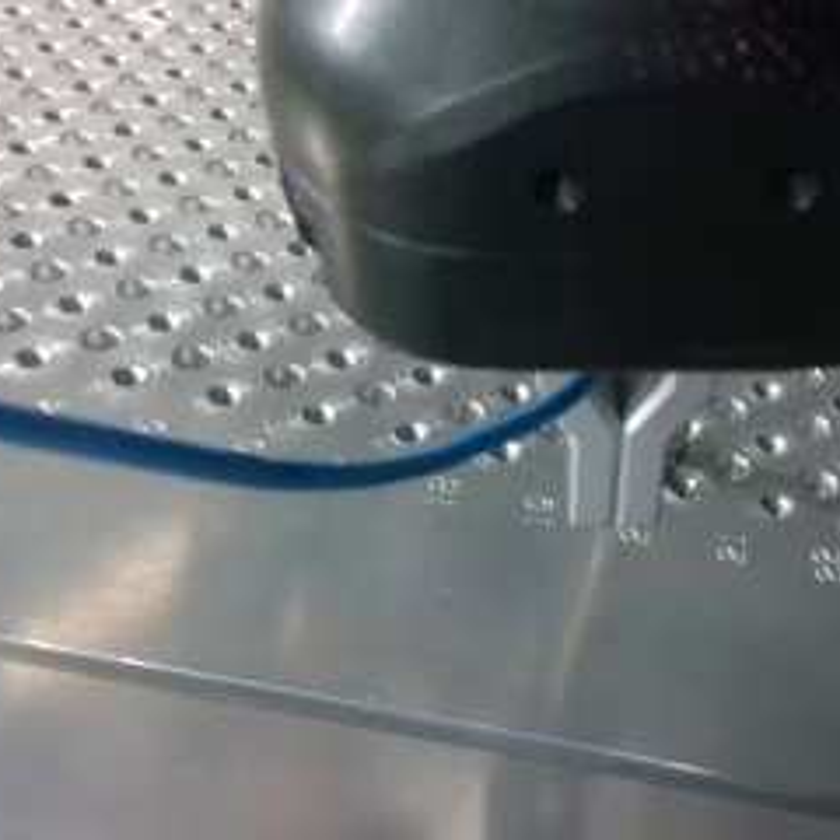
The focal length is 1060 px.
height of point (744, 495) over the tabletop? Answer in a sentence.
It's 0.000 m up.
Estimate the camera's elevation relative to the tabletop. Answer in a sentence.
The camera is at 0.152 m.
